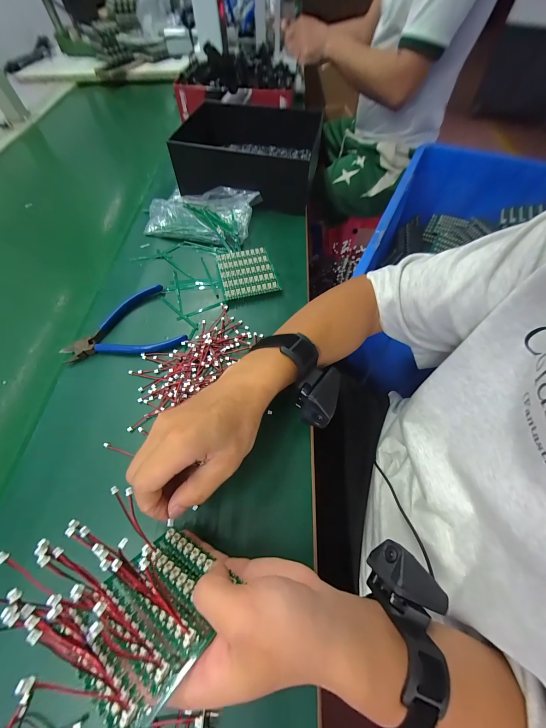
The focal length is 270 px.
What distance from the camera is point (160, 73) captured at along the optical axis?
3.071 ft

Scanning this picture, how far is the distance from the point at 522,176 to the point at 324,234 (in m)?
0.662

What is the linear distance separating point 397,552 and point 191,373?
0.258m

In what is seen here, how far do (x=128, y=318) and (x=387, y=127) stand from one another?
0.951 metres

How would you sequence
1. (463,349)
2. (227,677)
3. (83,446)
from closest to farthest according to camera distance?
(227,677) → (463,349) → (83,446)

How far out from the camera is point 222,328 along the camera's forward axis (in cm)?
35.4

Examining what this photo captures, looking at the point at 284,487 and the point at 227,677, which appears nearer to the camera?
the point at 227,677

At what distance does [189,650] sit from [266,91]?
801 mm

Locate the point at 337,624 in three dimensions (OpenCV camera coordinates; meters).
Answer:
(0.040, 0.160, 0.163)

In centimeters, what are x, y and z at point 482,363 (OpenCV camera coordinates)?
(19.9, 0.0, 25.2)

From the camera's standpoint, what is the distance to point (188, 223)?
1.425ft

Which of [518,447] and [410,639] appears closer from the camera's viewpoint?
[410,639]

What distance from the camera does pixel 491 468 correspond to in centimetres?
24.7

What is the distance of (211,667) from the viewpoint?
0.487 ft

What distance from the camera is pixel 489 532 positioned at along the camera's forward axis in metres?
0.250

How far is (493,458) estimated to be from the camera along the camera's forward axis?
248 mm

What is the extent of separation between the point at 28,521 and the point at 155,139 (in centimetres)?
135.0

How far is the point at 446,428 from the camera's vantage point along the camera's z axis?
0.995 ft

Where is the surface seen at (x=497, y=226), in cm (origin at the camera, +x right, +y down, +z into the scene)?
(57.4, -35.2, 68.1)

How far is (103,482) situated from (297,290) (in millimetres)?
348

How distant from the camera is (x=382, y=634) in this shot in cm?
17.7

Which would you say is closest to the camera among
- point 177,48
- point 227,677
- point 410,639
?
point 227,677

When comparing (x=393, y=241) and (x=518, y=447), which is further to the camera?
(x=393, y=241)
